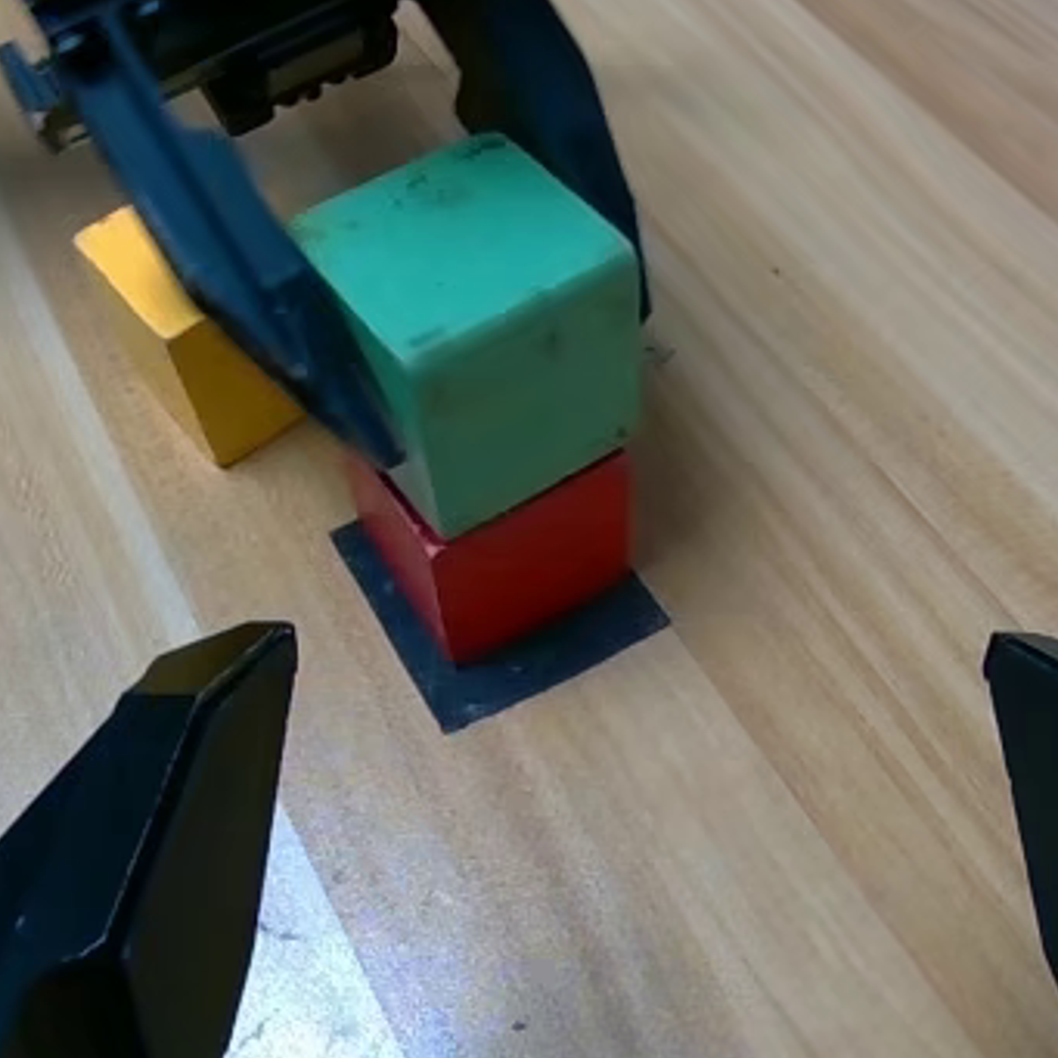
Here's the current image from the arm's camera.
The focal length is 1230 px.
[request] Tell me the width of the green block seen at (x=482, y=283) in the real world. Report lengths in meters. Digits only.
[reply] 0.04
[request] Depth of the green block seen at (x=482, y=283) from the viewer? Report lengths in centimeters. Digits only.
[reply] 18
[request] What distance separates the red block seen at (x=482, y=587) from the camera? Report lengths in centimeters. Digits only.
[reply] 22
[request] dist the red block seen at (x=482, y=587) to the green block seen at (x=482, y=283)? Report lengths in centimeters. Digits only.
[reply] 6
